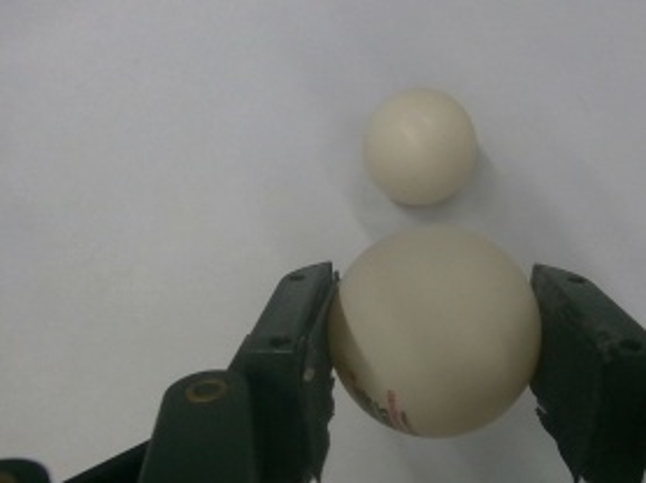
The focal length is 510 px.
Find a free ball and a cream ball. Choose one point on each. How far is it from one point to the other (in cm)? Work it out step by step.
Free ball: pixel (421, 145), depth ~ 16.0 cm
Cream ball: pixel (435, 333), depth ~ 6.9 cm
Offset in the image plane ~ 5.0 cm
Depth offset = 16.0 - 6.9 = 9.1 cm
Straight-line distance = sqrt(offset in the image plane**2 + depth offset**2) = sqrt(5.0**2 + 9.1**2) = 10.4 cm
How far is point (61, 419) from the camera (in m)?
0.17
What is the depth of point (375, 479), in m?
0.17
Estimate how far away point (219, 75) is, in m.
0.20
